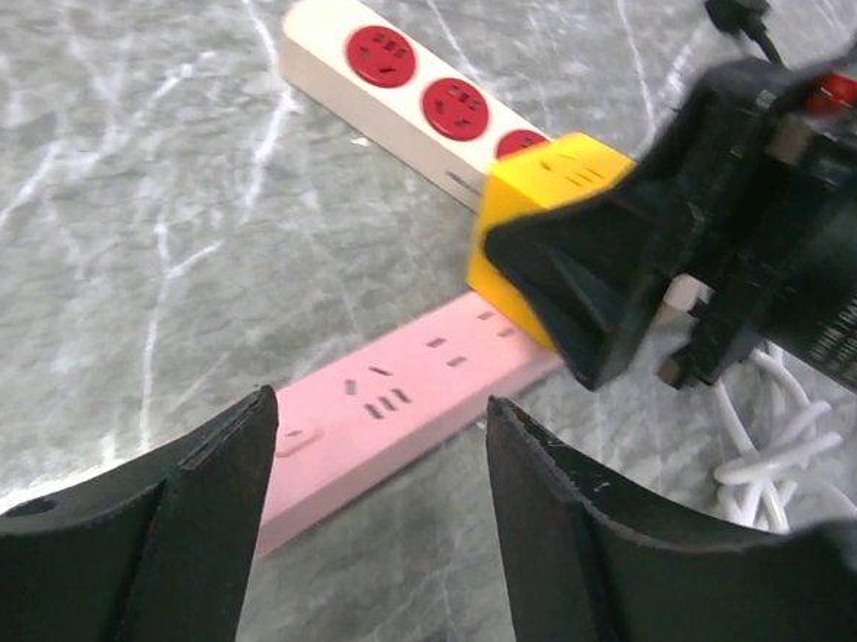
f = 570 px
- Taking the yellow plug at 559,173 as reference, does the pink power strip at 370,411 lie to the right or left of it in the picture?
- Left.
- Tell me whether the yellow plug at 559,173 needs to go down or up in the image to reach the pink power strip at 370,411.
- Down.
